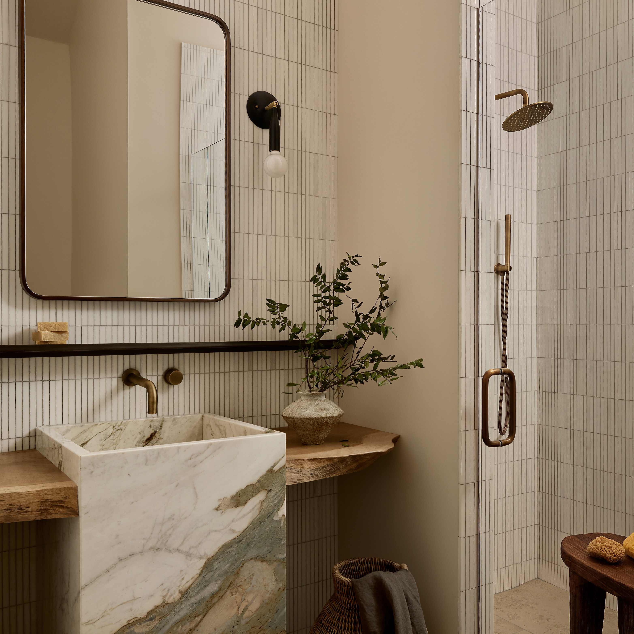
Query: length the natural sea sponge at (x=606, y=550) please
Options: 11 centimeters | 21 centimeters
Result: 11 centimeters
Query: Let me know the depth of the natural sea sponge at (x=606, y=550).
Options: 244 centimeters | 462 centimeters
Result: 244 centimeters
